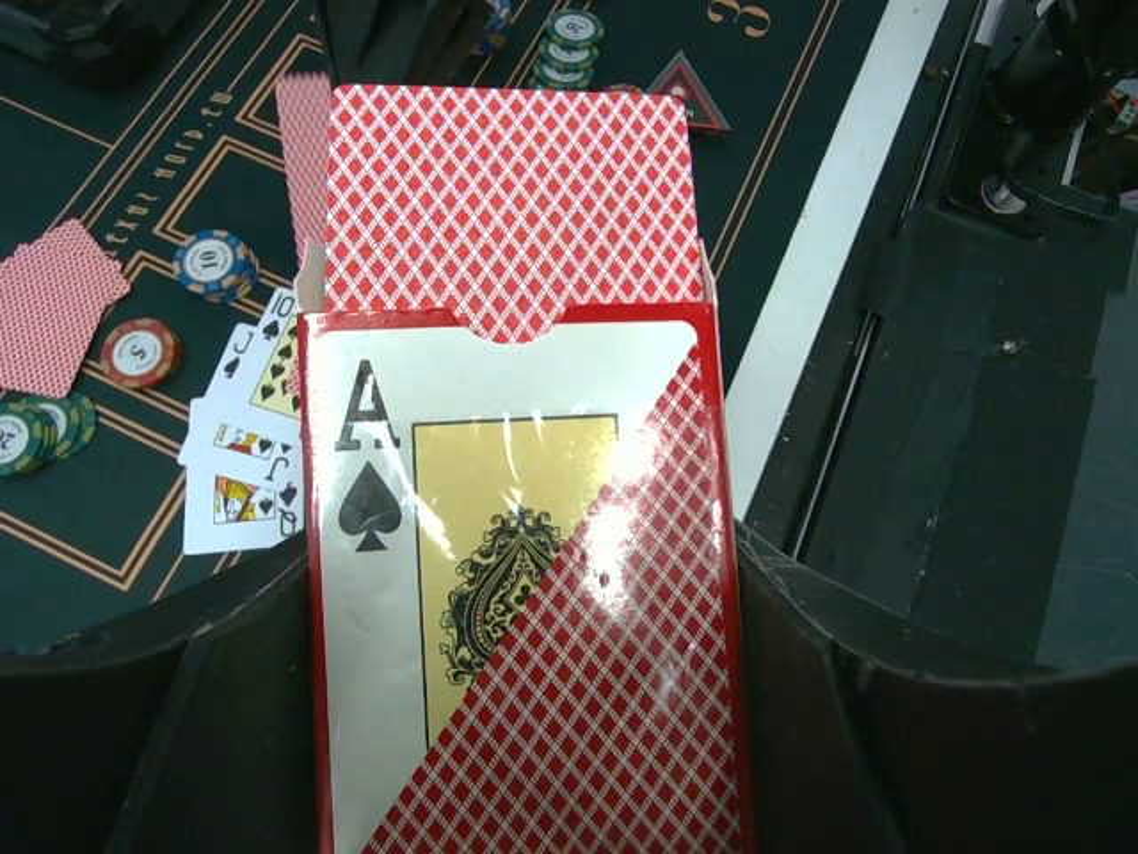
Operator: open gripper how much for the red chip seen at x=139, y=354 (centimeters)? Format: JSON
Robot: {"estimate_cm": 4.0}
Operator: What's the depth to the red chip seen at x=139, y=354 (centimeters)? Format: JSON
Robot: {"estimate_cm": 38.3}
